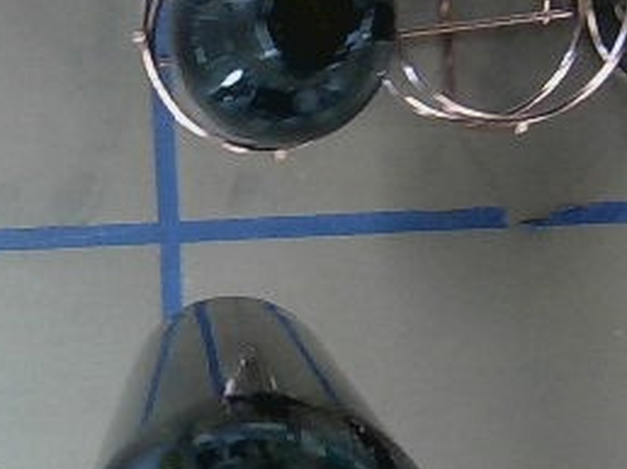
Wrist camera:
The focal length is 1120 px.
300 millimetres: is the point at (419, 334) farther than that from the camera? (Y/N) -> Y
Which sits closer to the camera, the point at (409, 149) or the point at (215, 450), in this frame? -> The point at (215, 450)
what's the real distance the point at (215, 450) to the point at (409, 149)
A rough figure will do. -> 344 millimetres
Estimate depth: the point at (95, 407). A rough figure will do. -> 520 millimetres
Depth estimate for the point at (584, 424), please. A rough figure will do. -> 539 millimetres
what is distance of the point at (61, 270) to the camera
A rough figure will do. -> 514 millimetres
Let me know the depth of the point at (540, 130). A rough figure will do. -> 525 millimetres
Estimate the real-world distance between the point at (61, 270) and the point at (584, 424). A rough figure will do. -> 256 millimetres
